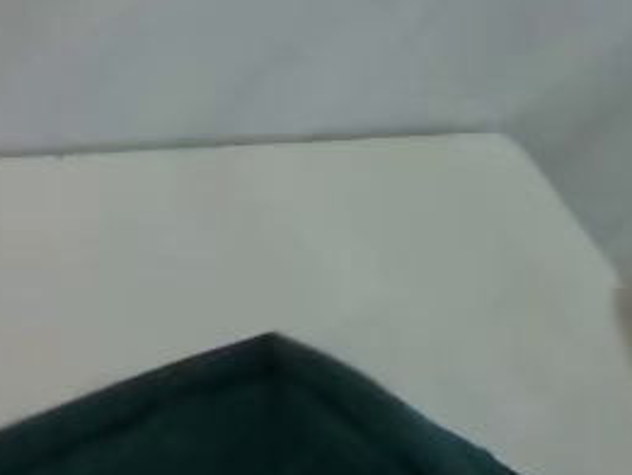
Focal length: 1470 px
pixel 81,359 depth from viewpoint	51 cm
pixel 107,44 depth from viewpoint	53 cm
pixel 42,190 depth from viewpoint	55 cm
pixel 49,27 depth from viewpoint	50 cm
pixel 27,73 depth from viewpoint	51 cm
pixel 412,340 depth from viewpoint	66 cm
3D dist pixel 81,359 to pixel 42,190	8 cm
